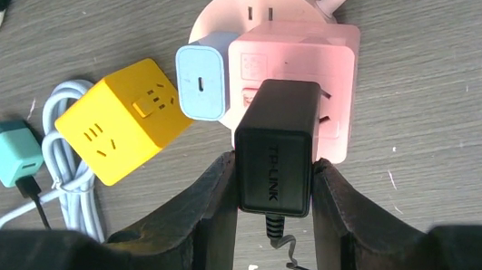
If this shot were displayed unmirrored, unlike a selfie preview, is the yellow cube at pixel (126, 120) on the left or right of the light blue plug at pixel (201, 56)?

left

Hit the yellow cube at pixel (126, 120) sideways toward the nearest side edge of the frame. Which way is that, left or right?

left

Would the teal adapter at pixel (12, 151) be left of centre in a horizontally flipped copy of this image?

no

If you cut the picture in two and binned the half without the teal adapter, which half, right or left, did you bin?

right

